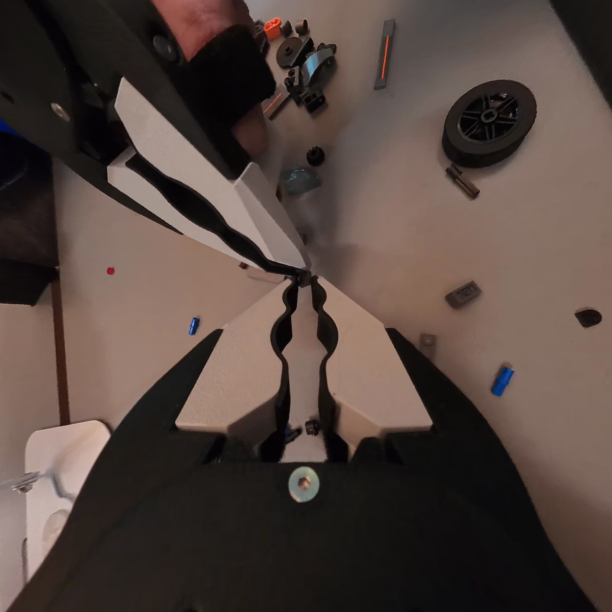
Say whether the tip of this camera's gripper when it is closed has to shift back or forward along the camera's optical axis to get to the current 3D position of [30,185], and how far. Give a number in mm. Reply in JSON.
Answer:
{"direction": "forward", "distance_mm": 166}

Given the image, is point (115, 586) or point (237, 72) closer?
point (115, 586)

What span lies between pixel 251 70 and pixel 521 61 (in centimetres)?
16.6

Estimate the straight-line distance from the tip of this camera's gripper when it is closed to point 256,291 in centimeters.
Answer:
6.9

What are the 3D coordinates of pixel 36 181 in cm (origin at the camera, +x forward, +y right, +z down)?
(32.5, -34.2, -15.8)

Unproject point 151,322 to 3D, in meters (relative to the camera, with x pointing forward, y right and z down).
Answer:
(0.251, -0.151, 0.016)

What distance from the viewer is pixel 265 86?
9.9 centimetres

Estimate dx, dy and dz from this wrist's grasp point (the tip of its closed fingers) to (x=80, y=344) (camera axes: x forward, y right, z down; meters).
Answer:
(0.140, -0.256, 0.059)

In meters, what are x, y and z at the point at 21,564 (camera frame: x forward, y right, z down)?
(0.302, -0.335, 0.304)

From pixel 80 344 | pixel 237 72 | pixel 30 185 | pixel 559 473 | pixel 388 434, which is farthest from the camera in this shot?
pixel 30 185

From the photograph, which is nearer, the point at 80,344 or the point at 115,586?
the point at 115,586

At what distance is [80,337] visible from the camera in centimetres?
29.3

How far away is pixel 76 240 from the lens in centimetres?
31.2

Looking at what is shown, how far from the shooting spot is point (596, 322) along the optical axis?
4.95 inches

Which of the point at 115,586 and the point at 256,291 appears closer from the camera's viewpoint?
the point at 115,586

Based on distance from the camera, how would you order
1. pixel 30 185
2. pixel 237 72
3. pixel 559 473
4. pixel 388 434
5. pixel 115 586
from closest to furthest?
pixel 115 586
pixel 388 434
pixel 237 72
pixel 559 473
pixel 30 185

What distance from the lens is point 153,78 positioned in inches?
2.89

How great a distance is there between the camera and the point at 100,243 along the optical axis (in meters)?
0.29

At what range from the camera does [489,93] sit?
0.14 metres

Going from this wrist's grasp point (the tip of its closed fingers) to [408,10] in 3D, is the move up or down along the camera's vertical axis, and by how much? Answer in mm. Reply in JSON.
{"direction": "up", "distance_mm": 190}

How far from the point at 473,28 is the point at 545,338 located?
0.639ft

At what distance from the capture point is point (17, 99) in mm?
92

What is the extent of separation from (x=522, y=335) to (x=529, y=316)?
0.01 m

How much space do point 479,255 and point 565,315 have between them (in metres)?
0.05

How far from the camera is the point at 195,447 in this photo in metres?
0.06

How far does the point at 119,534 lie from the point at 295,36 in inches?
12.28

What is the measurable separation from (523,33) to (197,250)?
10.45 inches
